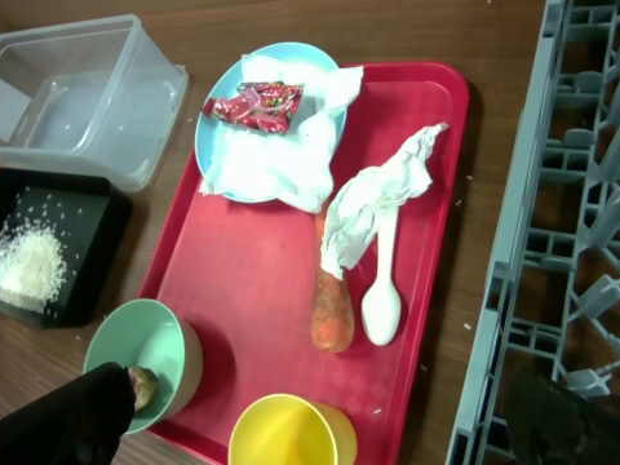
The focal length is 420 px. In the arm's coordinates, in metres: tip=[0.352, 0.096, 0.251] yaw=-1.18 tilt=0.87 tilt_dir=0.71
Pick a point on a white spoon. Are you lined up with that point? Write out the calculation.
White spoon: pixel (380, 301)
Going straight down, the gripper lands at: (433, 395)
Error right in the image: about -0.035 m
Error up in the image: about 0.074 m
Image right, in the arm's axes = (cos(yaw), sin(yaw)) = (cos(-1.18), sin(-1.18)) = (0.381, -0.925)
Image up, in the arm's axes = (-sin(yaw), cos(yaw)) = (0.925, 0.381)
Move = error right * image right + error up * image up = -0.035 * (0.381, -0.925) + 0.074 * (0.925, 0.381) = (0.055, 0.061) m
Target = tip + move = (0.352, 0.096) + (0.055, 0.061) = (0.407, 0.157) m
Distance to move = sqrt(0.055^2 + 0.061^2) = 0.082 m
Lined up (within 0.02 m)? 0.082 >= 0.02, so no
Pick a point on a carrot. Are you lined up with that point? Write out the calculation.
Carrot: pixel (332, 323)
Going straight down, the gripper lands at: (433, 395)
Error right in the image: about -0.070 m
Error up in the image: about 0.054 m
Image right, in the arm's axes = (cos(yaw), sin(yaw)) = (cos(-1.18), sin(-1.18)) = (0.381, -0.925)
Image up, in the arm's axes = (-sin(yaw), cos(yaw)) = (0.925, 0.381)
Move = error right * image right + error up * image up = -0.070 * (0.381, -0.925) + 0.054 * (0.925, 0.381) = (0.023, 0.085) m
Target = tip + move = (0.352, 0.096) + (0.023, 0.085) = (0.375, 0.181) m
Distance to move = sqrt(0.023^2 + 0.085^2) = 0.088 m
Lined up (within 0.02 m)? 0.088 >= 0.02, so no
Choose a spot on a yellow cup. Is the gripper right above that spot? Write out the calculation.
Yellow cup: pixel (291, 430)
Going straight down, the gripper lands at: (433, 395)
Error right in the image: about -0.102 m
Error up in the image: about -0.025 m
Image right, in the arm's axes = (cos(yaw), sin(yaw)) = (cos(-1.18), sin(-1.18)) = (0.381, -0.925)
Image up, in the arm's axes = (-sin(yaw), cos(yaw)) = (0.925, 0.381)
Move = error right * image right + error up * image up = -0.102 * (0.381, -0.925) + (-0.025) * (0.925, 0.381) = (-0.062, 0.085) m
Target = tip + move = (0.352, 0.096) + (-0.062, 0.085) = (0.290, 0.181) m
Distance to move = sqrt((-0.062)^2 + 0.085^2) = 0.105 m
Lined up (within 0.02 m)? 0.105 >= 0.02, so no
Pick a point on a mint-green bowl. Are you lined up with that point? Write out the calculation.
Mint-green bowl: pixel (142, 337)
Going straight down, the gripper lands at: (433, 395)
Error right in the image: about -0.284 m
Error up in the image: about 0.055 m
Image right, in the arm's axes = (cos(yaw), sin(yaw)) = (cos(-1.18), sin(-1.18)) = (0.381, -0.925)
Image up, in the arm's axes = (-sin(yaw), cos(yaw)) = (0.925, 0.381)
Move = error right * image right + error up * image up = -0.284 * (0.381, -0.925) + 0.055 * (0.925, 0.381) = (-0.057, 0.284) m
Target = tip + move = (0.352, 0.096) + (-0.057, 0.284) = (0.295, 0.380) m
Distance to move = sqrt((-0.057)^2 + 0.284^2) = 0.290 m
Lined up (within 0.02 m)? 0.290 >= 0.02, so no
